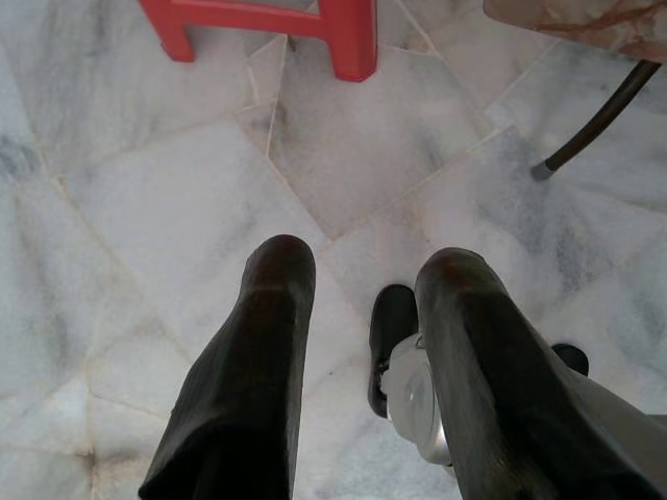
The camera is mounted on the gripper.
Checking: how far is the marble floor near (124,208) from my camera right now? 66.6 centimetres or so.
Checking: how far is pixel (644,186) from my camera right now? 63.4 centimetres or so.
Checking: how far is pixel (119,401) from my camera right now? 65.4 centimetres or so.
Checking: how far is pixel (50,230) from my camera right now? 67.1 centimetres or so.
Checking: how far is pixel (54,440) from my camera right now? 65.7 centimetres or so.
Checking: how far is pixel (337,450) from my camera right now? 63.4 centimetres or so.
